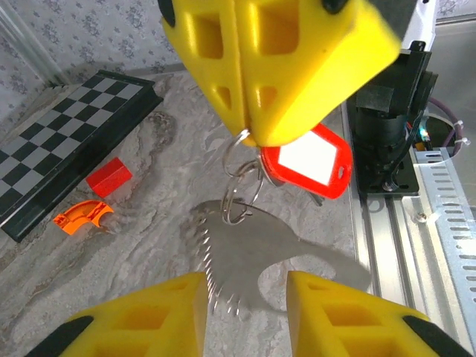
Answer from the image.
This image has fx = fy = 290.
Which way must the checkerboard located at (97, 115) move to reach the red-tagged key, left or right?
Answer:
right
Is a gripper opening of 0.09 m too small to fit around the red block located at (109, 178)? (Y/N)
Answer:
N
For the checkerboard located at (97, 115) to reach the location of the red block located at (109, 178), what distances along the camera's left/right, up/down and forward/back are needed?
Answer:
right 0.064 m, down 0.116 m, back 0.087 m
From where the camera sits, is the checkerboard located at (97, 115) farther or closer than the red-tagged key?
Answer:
farther
